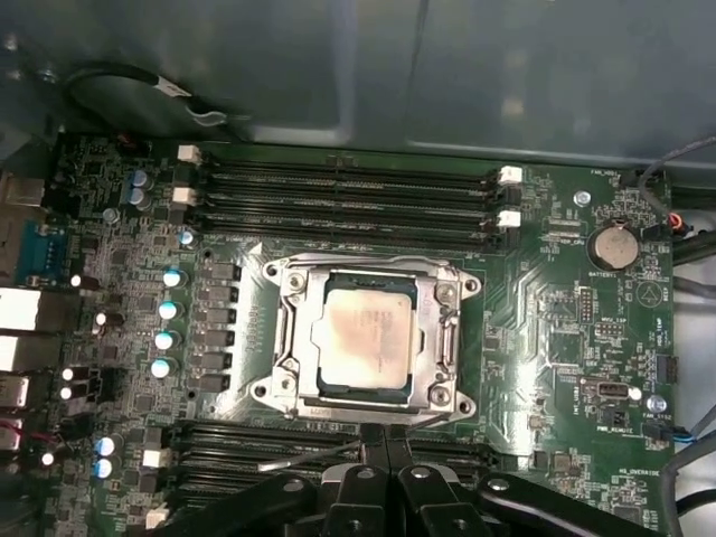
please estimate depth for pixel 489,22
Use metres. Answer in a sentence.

In camera coordinates, pixel 489,22 has a depth of 0.127 metres.

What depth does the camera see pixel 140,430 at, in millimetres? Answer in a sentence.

The camera sees pixel 140,430 at a depth of 202 millimetres.

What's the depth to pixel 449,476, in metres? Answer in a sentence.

Along the camera's viewing axis, pixel 449,476 is 0.113 metres out.

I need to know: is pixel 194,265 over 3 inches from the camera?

Yes

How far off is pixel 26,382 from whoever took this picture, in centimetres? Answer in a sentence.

The camera is separated from pixel 26,382 by 19.1 centimetres.

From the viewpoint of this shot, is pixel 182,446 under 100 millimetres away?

No

